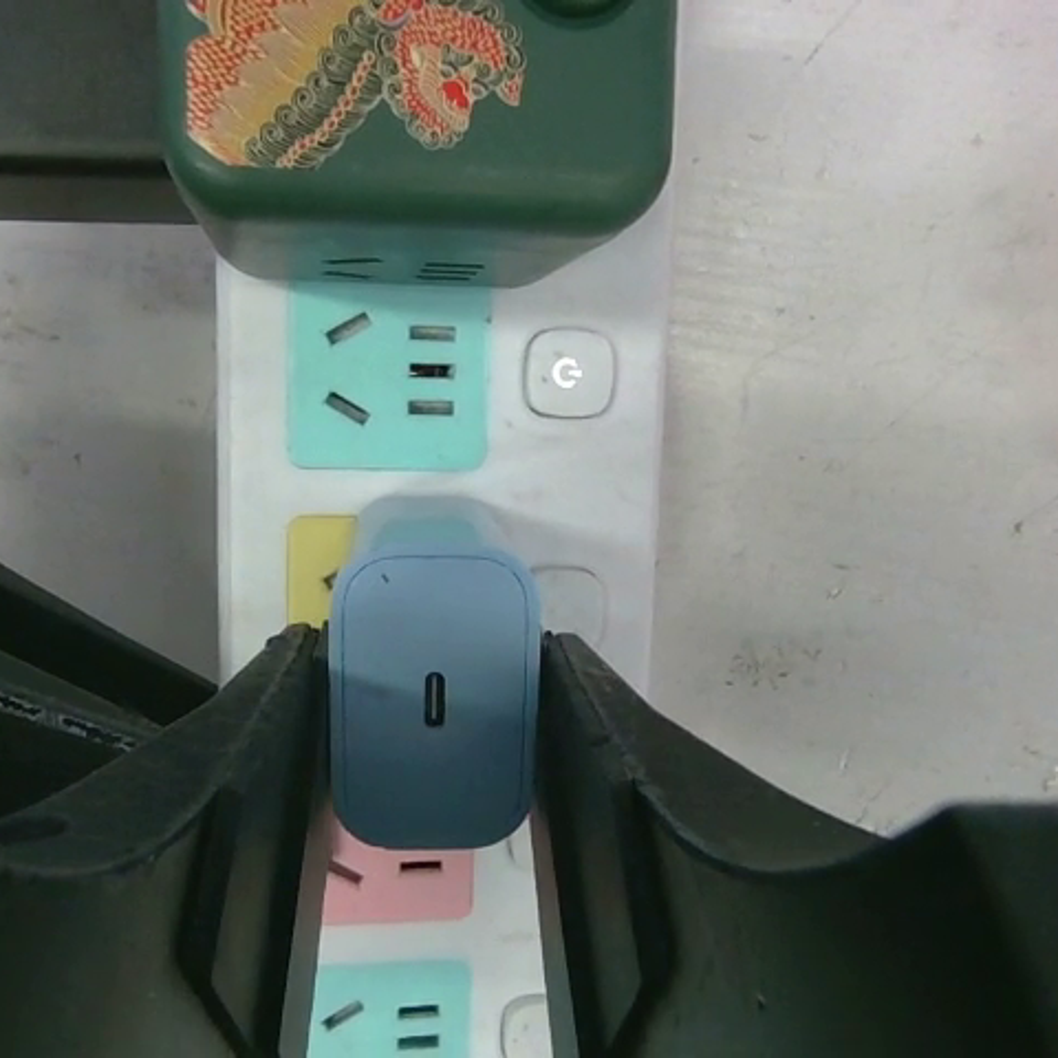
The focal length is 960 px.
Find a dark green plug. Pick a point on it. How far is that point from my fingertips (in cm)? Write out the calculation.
Where the fingertips would meet: pixel (429, 645), depth ≈ 14.9 cm
Dark green plug: pixel (419, 142), depth ≈ 10.0 cm
Forward = object depth − fingertip depth = 10.0 − 14.9 = -4.9 cm
Right of the fingertips ≈ 0.0 cm
Down from the fingertips ≈ -5.9 cm
Total distance = √(forward² + right² + down²) = √((-4.9)² + 0.0² + (-5.9)²) = 7.7 cm
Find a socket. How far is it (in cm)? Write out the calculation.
Pixel: (389, 342)
Edge pixels: (290, 375), (486, 379)
Apparent size = √((486 − 290)² + (379 − 375)²) = 196 px
Physical size ≈ 3.4 cm
Distance from the camera = focal length × physical size / apparent size = 960 × 3.4 / 196 = 16.7 cm
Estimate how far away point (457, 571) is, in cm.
12.5
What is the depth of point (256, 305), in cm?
15.7
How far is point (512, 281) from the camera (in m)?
0.143
